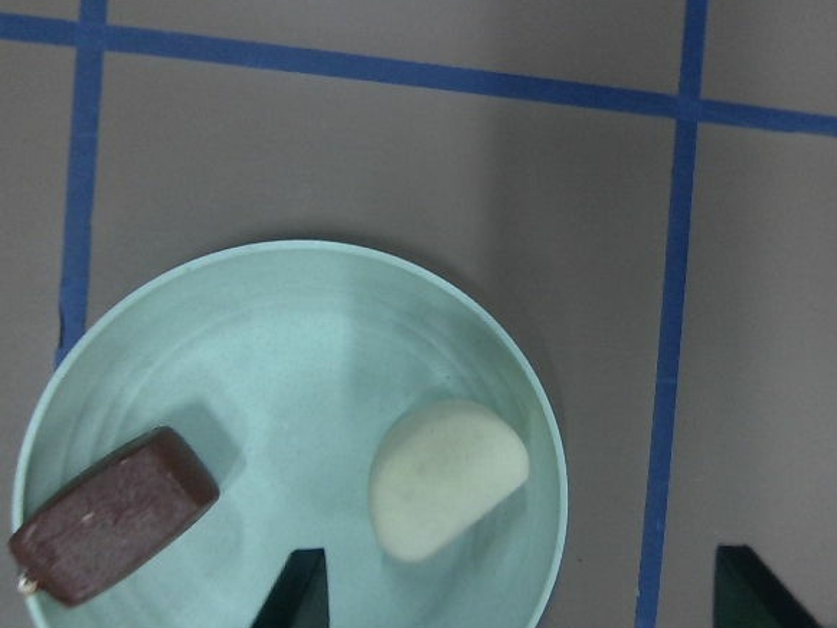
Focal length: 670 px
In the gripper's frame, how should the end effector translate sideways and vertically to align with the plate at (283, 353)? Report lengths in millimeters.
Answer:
Left 84 millimeters, then up 37 millimeters
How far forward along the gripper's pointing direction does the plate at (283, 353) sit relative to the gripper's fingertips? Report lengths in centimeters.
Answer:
About 10.4 centimeters
